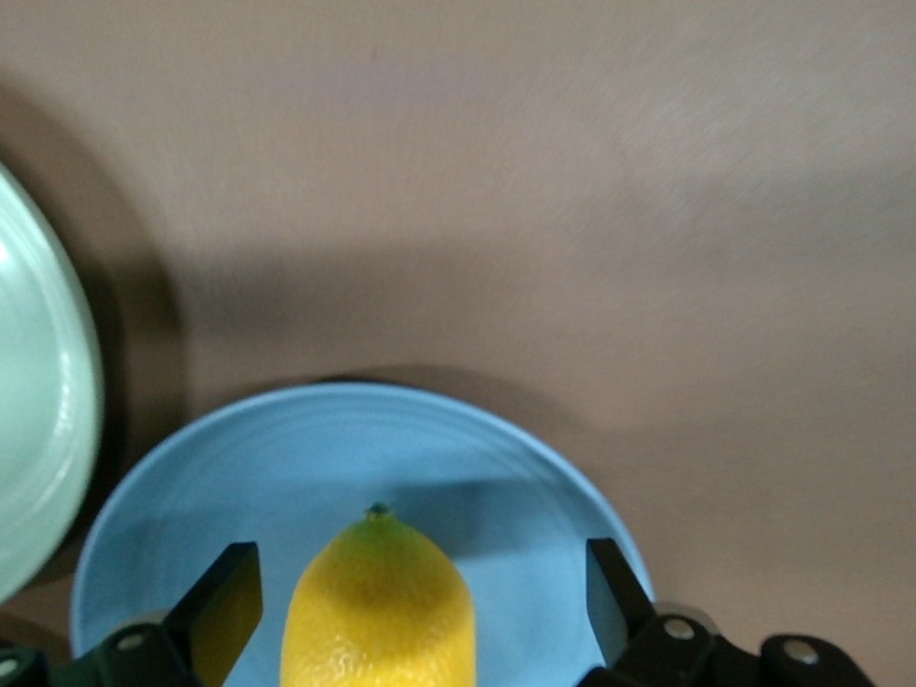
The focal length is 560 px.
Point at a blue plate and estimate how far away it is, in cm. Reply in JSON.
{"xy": [286, 458], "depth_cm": 19.1}
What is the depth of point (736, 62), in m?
0.17
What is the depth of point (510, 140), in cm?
17.4
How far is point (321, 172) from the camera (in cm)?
17.7
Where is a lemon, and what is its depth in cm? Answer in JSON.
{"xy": [379, 608], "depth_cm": 15.1}
